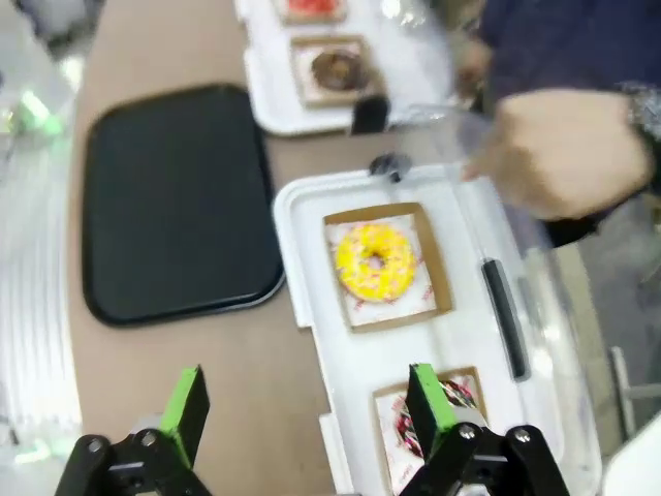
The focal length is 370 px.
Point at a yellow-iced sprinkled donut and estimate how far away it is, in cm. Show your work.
Pixel: (375, 257)
Endpoints: (336, 262), (415, 262)
Apparent span = 415 - 336 = 79 px
Actual span ≈ 9.2 cm
Distance from the camera = focal length × actual span / apparent span = 370 × 9.2 / 79 = 43.1 cm
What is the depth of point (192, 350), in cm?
40.0
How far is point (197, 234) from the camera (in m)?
0.443
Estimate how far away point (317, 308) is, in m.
0.423
